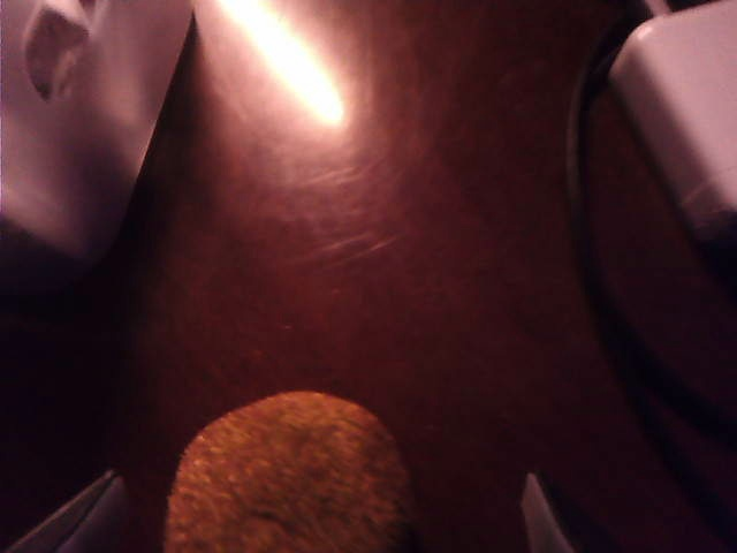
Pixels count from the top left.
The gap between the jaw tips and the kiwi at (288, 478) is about 1.8 cm.
